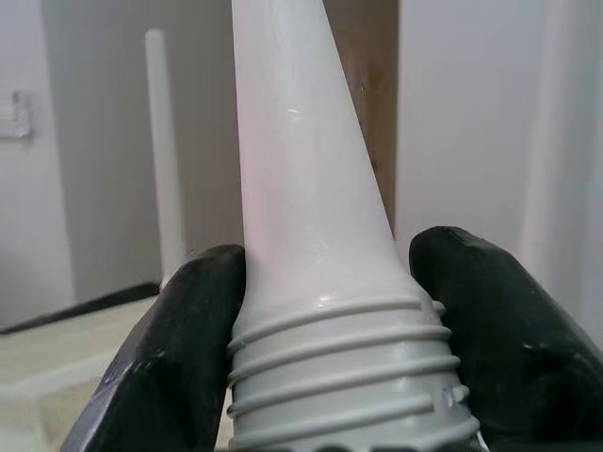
how far away is pixel <50, 33> from the camera in this shot
Report lengths in inches. -> Pixel <50, 33> sits about 35.5 in away.
depth check: pixel <285, 355> beyond pixel <317, 24>? Reply YES or NO. -> NO
How far away from the viewer does pixel <201, 305> sit in inches? -> 2.6 in or so.
Report the point-to-point distance between pixel <326, 262> and pixel <317, 24>. Report lengths in inches. -> Looks like 2.3 in.
Estimate the real-world distance between pixel <285, 355> and pixel <50, 33>. Report lengths in inches. -> Around 44.6 in.
From this vantage point, how far off is pixel <459, 234> in inches? -> Depth: 3.1 in.
